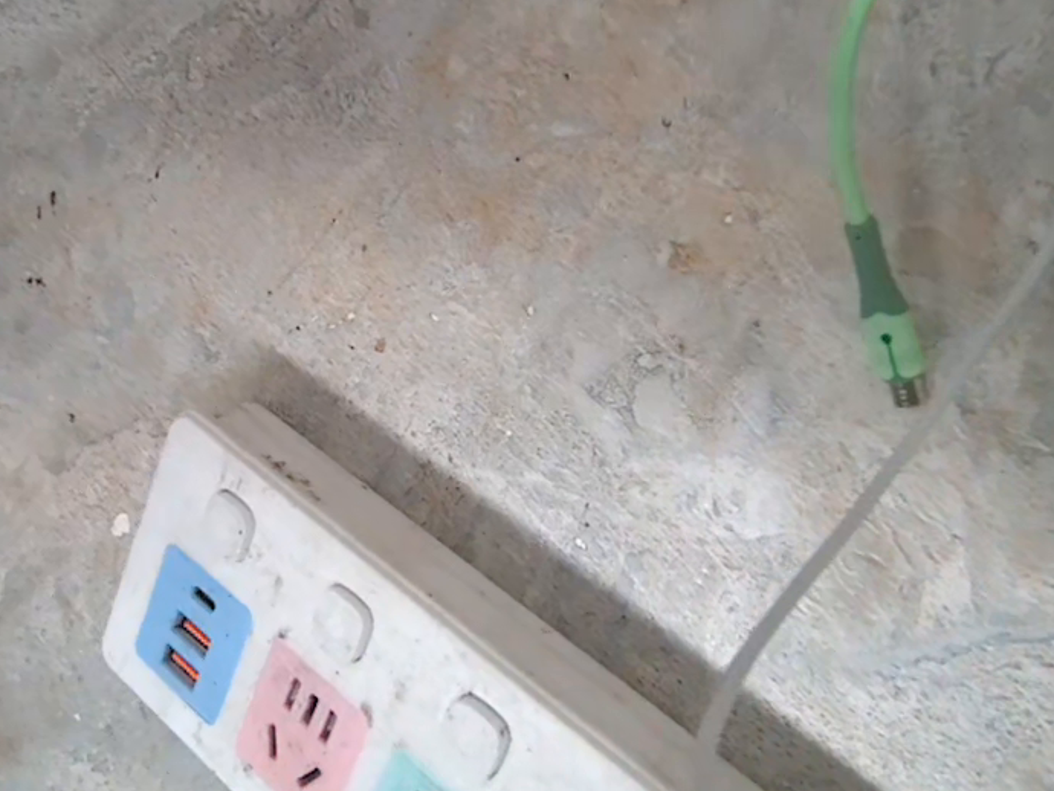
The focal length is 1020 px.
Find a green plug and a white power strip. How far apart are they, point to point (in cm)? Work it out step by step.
Green plug: pixel (886, 312), depth ≈ 20.3 cm
White power strip: pixel (367, 687), depth ≈ 24.3 cm
Difference in the image plane ≈ 13.4 cm
Depth difference = 24.3 − 20.3 = 4.0 cm
Distance = √(difference in the image plane² + depth difference²) = √(13.4² + 4.0²) = 14.0 cm
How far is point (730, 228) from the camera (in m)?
0.226
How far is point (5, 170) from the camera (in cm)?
35.4
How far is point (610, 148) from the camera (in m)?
0.240
